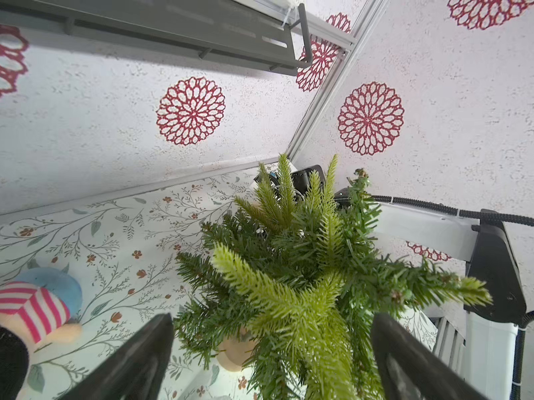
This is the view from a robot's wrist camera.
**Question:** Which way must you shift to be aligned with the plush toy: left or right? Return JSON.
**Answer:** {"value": "left"}

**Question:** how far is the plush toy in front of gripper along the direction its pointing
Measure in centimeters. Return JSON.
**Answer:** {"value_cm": 12.0}

